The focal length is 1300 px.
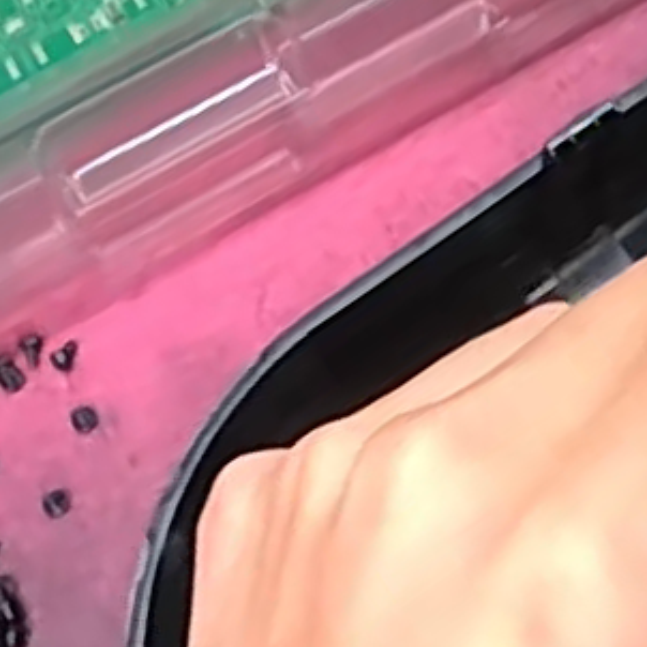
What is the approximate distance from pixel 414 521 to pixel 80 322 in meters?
0.147

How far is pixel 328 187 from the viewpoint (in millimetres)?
285

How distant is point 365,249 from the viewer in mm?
279

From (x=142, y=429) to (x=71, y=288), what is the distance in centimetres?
3.5

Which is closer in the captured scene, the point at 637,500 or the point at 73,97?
the point at 637,500

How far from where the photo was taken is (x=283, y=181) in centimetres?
28.4

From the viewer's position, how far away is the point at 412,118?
0.945ft

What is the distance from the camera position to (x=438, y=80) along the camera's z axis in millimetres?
289

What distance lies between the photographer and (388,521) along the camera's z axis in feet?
0.497

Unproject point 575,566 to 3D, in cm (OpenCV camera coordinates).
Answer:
(2.6, 2.5, 13.6)

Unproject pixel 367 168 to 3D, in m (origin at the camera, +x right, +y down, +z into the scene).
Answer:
(0.010, -0.035, 0.286)

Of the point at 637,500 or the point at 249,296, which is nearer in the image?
the point at 637,500

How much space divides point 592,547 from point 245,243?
0.520ft

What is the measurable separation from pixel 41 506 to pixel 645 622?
6.27 inches

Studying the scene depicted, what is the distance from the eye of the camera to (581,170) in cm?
28.6

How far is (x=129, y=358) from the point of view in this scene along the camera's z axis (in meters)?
0.278

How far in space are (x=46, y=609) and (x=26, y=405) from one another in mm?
42

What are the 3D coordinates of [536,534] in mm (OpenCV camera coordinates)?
(22, 22, 137)

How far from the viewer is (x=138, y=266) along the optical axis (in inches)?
11.11
